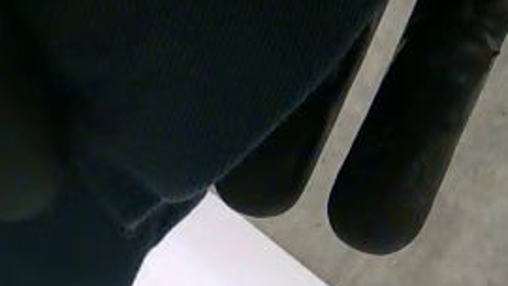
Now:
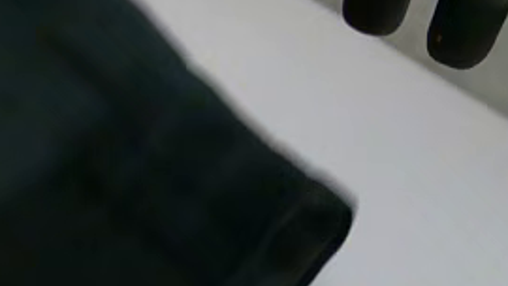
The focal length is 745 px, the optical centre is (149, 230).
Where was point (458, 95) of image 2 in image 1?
out of view
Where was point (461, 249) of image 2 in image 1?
out of view
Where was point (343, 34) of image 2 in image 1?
out of view
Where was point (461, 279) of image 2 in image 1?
out of view
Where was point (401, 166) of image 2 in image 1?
out of view
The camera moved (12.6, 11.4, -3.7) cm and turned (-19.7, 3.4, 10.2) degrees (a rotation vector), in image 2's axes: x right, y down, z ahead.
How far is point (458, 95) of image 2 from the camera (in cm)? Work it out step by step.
Same point in image 1: out of view, so can't triangulate
Depth ≈ 61.5 cm
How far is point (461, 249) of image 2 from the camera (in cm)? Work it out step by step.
Same point in image 1: out of view, so can't triangulate
Depth ≈ 47.0 cm
